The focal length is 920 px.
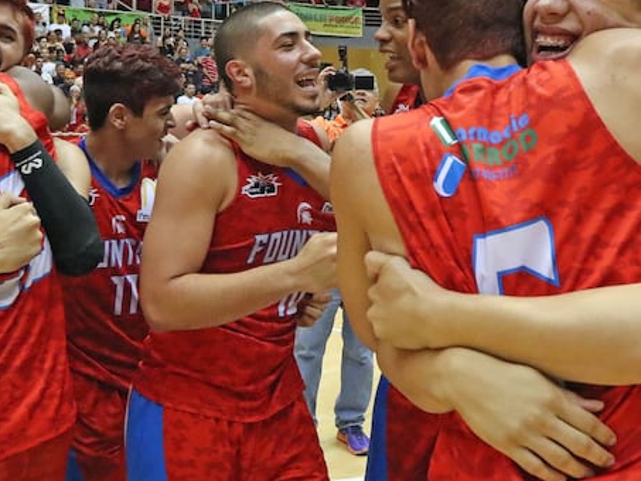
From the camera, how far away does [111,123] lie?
2948 mm

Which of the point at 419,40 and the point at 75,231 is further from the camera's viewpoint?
the point at 75,231

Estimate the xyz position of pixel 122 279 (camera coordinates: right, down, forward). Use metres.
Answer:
(-0.65, 0.13, 2.99)

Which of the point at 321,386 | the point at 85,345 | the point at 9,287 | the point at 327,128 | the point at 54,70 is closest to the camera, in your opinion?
the point at 9,287

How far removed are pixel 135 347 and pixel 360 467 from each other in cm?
208

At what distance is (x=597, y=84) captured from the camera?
4.62ft

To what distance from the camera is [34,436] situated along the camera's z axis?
2.12 m

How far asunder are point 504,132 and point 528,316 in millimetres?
303

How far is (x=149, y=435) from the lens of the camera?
2.52 meters

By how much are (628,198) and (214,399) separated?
1424mm

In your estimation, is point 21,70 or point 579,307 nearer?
point 579,307

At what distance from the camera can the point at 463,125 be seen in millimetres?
1507

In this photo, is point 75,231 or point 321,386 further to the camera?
point 321,386

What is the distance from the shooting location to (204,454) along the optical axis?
2464mm

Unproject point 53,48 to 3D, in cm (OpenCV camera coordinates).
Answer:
(-417, -299, 1394)

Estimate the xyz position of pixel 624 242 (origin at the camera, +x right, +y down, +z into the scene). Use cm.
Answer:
(45, 0, 141)

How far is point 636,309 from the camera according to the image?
1.31 m

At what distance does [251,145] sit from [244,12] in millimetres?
501

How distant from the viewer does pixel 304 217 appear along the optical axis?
2628 millimetres

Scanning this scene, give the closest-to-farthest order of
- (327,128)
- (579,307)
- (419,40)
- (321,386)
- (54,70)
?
1. (579,307)
2. (419,40)
3. (327,128)
4. (321,386)
5. (54,70)

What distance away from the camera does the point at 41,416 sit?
2144 mm

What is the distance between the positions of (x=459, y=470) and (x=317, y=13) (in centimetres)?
2154

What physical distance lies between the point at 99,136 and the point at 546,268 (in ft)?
6.37
